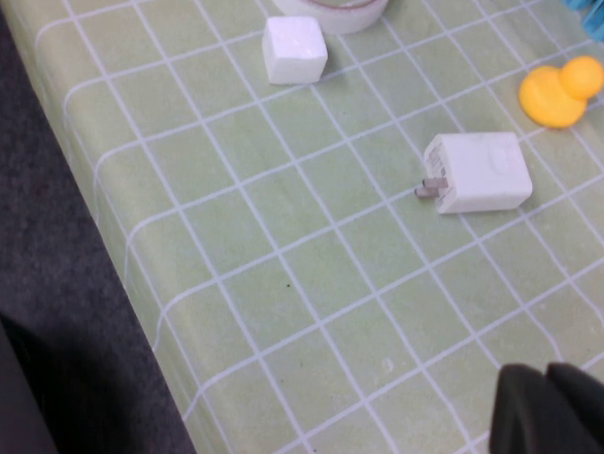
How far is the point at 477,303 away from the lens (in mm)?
369

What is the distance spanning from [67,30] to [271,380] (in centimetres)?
24.3

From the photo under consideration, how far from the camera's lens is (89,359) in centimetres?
79.6

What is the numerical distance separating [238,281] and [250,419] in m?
0.073

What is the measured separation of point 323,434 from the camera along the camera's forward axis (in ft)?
1.040

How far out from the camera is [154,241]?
0.338 m

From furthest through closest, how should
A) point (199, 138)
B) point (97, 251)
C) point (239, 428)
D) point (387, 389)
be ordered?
point (97, 251) → point (199, 138) → point (387, 389) → point (239, 428)

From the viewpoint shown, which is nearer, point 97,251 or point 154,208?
point 154,208

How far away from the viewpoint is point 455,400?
1.120ft

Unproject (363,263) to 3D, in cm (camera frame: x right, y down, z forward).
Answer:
(3.6, 2.1, 36.2)

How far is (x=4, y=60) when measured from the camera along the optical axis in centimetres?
94.2

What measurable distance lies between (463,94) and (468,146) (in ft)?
0.223

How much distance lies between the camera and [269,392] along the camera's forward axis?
319 millimetres

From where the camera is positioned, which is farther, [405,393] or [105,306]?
[105,306]

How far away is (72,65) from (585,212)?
0.335 m

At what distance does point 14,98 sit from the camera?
920 millimetres

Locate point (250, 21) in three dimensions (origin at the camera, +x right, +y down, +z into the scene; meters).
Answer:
(-0.034, -0.136, 0.416)

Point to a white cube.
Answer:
(295, 50)
